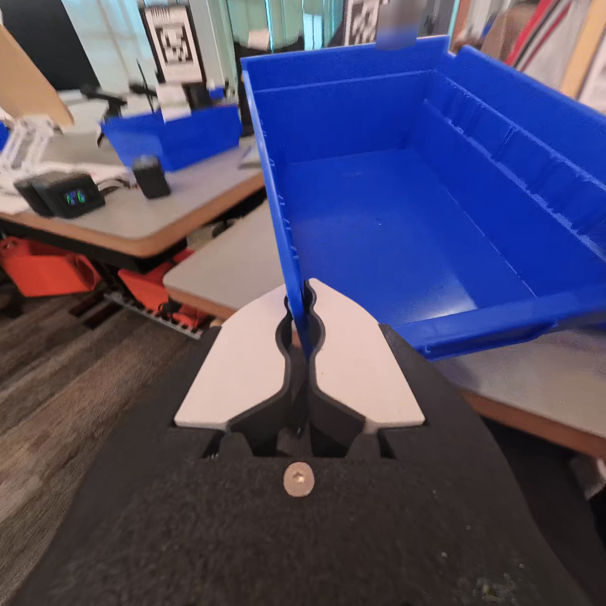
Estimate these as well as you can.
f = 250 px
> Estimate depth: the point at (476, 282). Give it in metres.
It's about 0.213 metres away.
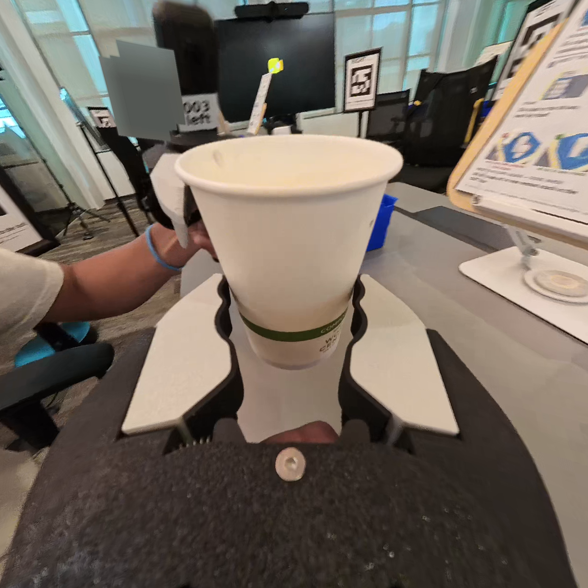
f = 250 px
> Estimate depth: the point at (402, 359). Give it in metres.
It's about 0.077 metres away.
